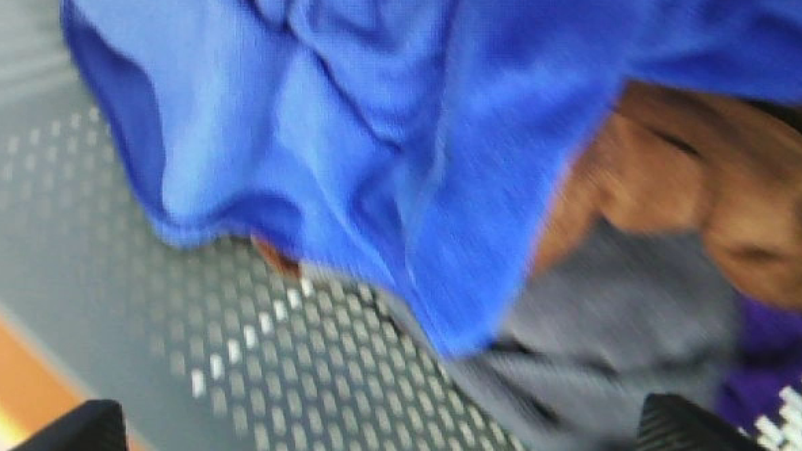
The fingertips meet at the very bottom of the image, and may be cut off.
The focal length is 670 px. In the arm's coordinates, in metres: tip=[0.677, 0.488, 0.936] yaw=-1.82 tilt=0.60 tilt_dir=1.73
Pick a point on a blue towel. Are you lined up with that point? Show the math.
Blue towel: pixel (358, 110)
Where the gripper would land if lowered straight down: (600, 174)
Gap right in the image ≈ -0.083 m
Gap up in the image ≈ 0.009 m
Image right, in the arm's axes = (cos(yaw), sin(yaw)) = (cos(-1.82), sin(-1.82)) = (-0.247, -0.969)
Image up, in the arm's axes = (-sin(yaw), cos(yaw)) = (0.969, -0.247)
Move = gap right × image right + gap up × image up = -0.083 × (-0.247, -0.969) + 0.009 × (0.969, -0.247) = (0.029, 0.078) m
Target = tip + move = (0.677, 0.488) + (0.029, 0.078) = (0.706, 0.566) m
Distance to move = √(0.029² + 0.078²) = 0.083 m
Lined up (within 0.02 m)? 0.083 ≥ 0.02, so no
